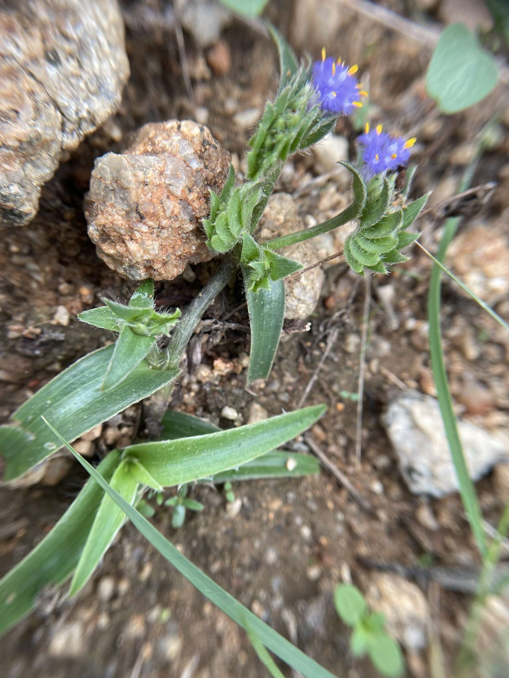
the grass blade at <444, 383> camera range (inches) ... 5.3
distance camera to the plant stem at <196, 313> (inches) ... 4.7
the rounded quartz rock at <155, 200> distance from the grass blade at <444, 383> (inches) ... 3.7
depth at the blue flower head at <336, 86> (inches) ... 4.0
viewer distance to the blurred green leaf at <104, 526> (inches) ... 4.2
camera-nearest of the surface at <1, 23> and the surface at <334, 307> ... surface at <1, 23>
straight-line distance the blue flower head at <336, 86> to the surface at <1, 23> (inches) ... 2.8
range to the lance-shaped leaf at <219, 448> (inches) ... 4.6
